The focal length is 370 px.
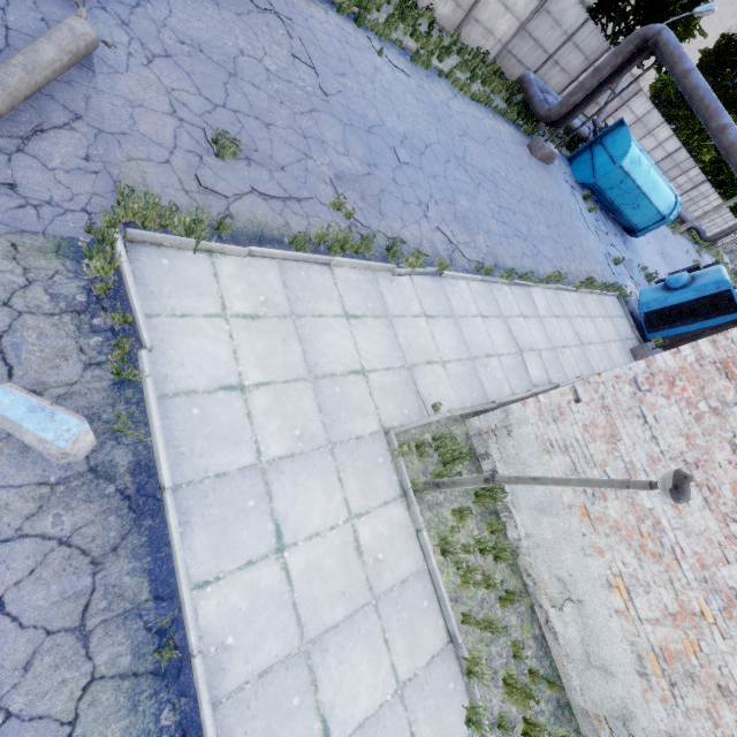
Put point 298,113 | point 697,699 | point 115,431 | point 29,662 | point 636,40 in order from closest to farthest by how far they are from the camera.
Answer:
point 29,662 < point 115,431 < point 697,699 < point 298,113 < point 636,40

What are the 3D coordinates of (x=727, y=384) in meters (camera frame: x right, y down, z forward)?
(4.08, 0.18, 4.19)

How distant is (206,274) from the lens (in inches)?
195

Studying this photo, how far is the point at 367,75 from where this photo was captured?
999cm

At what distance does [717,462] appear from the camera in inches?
169

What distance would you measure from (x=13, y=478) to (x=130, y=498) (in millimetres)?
908

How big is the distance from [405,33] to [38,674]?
57.0ft

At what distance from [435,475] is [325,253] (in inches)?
164

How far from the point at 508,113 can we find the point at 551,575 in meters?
17.8

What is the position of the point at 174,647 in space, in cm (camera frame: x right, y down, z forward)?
(-178, 256, 338)

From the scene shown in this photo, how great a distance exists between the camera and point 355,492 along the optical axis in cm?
505

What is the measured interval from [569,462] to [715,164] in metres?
53.2

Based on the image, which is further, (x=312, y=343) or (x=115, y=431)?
(x=312, y=343)

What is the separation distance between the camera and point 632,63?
45.0ft

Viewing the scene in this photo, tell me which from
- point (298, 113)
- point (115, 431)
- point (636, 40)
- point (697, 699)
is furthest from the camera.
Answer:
point (636, 40)

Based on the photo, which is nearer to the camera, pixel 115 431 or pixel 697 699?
pixel 115 431

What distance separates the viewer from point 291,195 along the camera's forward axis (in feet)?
21.0

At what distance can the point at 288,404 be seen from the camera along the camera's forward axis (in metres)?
4.95

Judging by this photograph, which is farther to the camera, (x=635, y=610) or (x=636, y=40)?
(x=636, y=40)

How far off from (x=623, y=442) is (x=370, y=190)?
6525 mm

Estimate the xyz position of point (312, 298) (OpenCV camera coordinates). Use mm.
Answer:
(-894, -1115, 5898)

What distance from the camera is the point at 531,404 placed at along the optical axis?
5953 millimetres

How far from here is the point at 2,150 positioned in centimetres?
408
